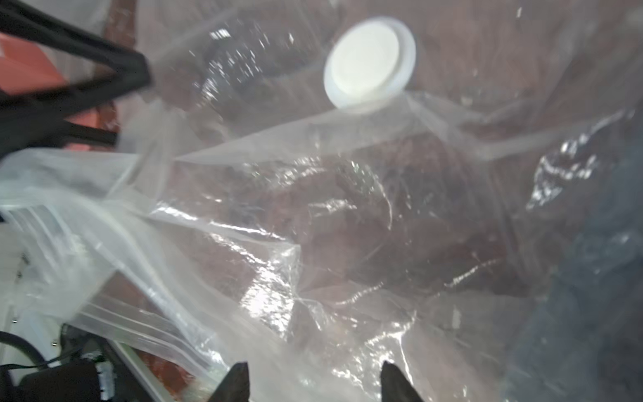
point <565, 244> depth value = 5 inches
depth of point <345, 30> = 8 inches
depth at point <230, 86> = 10 inches
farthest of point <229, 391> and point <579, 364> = point <579, 364>
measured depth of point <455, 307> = 6 inches
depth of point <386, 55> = 7 inches
